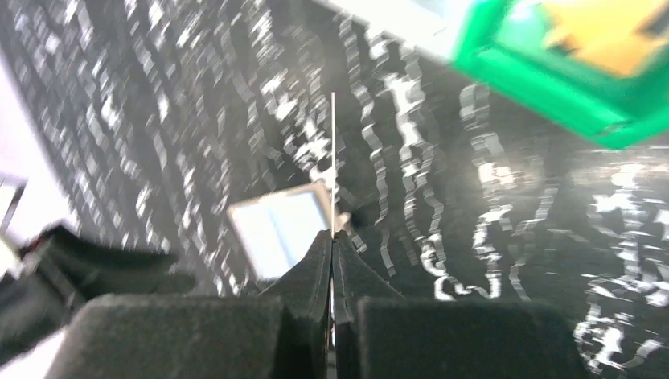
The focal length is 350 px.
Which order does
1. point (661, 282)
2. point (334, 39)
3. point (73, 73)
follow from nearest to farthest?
1. point (661, 282)
2. point (334, 39)
3. point (73, 73)

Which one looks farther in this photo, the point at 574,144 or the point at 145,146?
the point at 145,146

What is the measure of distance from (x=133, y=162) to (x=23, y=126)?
8.85 inches

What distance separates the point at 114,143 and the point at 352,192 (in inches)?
18.12

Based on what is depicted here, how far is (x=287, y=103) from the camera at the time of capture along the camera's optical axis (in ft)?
1.20

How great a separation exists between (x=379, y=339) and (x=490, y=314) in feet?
0.04

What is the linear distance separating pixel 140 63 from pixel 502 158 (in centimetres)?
47.2

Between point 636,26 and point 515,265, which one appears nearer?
point 636,26

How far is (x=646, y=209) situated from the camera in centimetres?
23.2

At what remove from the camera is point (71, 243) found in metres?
0.26

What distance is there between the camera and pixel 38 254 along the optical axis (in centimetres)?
24.9

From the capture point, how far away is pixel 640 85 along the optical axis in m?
0.20

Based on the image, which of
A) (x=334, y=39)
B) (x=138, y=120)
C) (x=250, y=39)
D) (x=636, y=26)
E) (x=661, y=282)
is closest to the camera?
(x=636, y=26)

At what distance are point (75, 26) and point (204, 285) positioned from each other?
17.67 inches

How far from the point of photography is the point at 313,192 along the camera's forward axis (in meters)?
0.39

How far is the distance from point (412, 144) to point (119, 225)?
0.63m

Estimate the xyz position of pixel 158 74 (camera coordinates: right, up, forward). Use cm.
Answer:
(-23.5, 15.3, 46.4)

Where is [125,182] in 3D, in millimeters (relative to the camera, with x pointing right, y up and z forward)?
(-367, 13, 612)

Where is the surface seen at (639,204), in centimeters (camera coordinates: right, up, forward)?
(20.8, -1.0, 23.3)

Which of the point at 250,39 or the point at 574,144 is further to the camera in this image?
the point at 250,39

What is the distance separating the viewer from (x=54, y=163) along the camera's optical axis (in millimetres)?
651

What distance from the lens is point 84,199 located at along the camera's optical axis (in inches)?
27.01

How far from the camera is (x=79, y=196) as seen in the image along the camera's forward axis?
689 mm
